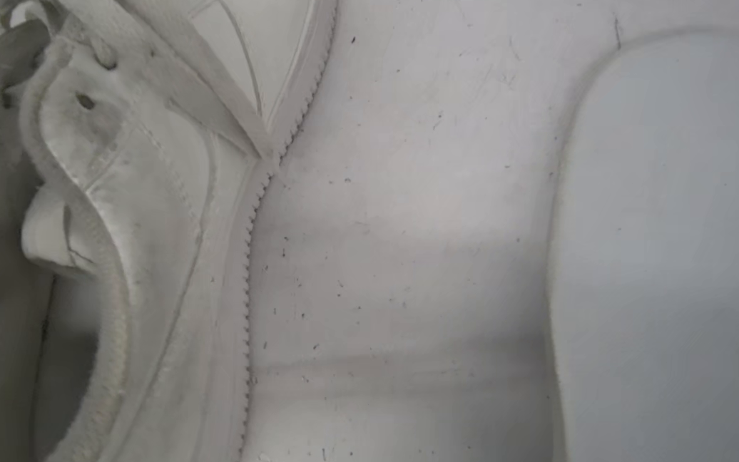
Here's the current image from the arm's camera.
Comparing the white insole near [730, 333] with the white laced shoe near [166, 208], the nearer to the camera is the white laced shoe.
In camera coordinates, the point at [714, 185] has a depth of 17.9 cm.
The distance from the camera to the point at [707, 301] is 16.8 cm.
